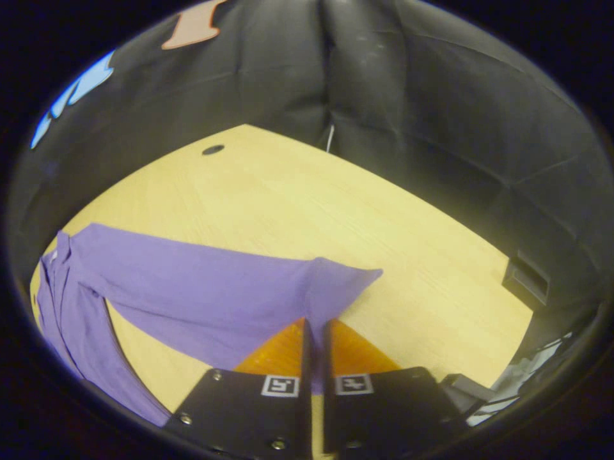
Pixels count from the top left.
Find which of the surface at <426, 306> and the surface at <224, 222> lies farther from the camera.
the surface at <224, 222>

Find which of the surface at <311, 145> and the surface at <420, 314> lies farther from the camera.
the surface at <311, 145>

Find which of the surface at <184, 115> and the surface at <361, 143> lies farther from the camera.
the surface at <361, 143>

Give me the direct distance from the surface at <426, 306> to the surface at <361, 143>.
approximately 54.1 cm

